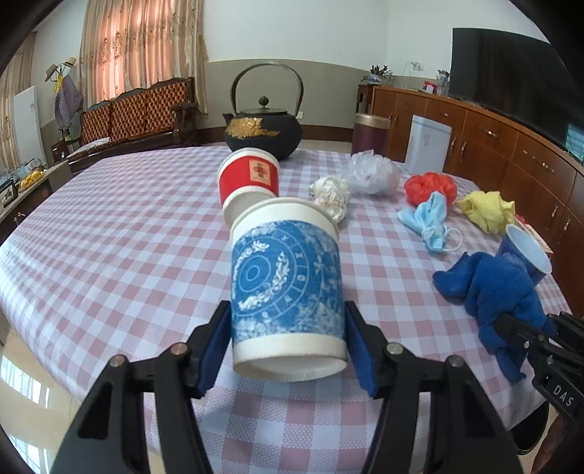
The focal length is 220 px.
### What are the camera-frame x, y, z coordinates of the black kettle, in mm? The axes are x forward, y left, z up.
[325, 21, 190]

